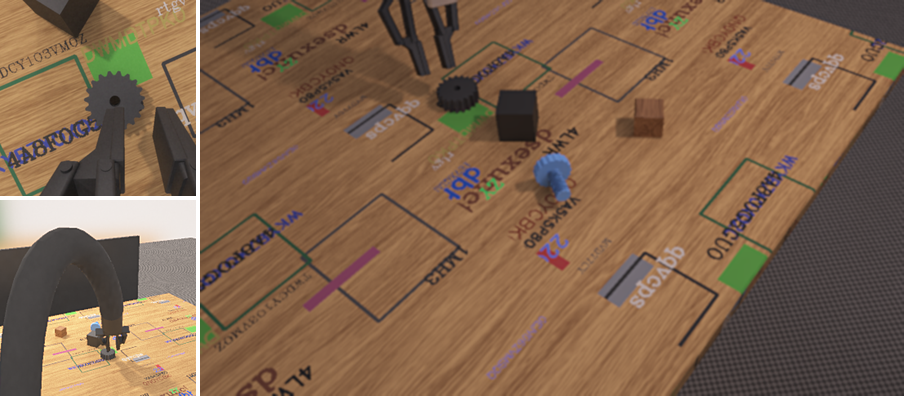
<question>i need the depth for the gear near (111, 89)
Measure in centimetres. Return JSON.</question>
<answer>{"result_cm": 12.0}</answer>
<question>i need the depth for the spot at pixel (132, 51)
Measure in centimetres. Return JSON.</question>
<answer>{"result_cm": 13.5}</answer>
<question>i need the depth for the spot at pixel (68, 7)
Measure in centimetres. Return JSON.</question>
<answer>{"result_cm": 10.3}</answer>
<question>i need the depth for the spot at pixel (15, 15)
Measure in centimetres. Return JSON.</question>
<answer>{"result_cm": 14.6}</answer>
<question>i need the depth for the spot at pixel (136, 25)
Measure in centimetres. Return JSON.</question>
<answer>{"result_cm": 13.3}</answer>
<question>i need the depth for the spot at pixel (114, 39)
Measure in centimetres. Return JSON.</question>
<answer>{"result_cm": 13.6}</answer>
